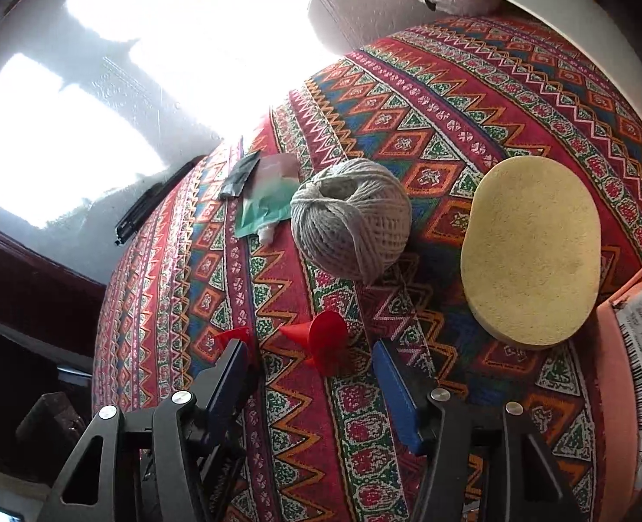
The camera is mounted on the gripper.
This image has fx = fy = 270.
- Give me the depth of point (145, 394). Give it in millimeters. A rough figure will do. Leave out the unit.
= 245
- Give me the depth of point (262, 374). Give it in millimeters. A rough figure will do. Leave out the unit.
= 174
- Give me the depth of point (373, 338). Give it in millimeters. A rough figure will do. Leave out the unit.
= 145
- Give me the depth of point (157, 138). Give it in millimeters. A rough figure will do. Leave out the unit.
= 435
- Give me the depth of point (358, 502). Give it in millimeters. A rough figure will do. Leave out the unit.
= 102
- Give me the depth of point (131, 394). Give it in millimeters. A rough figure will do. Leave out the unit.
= 263
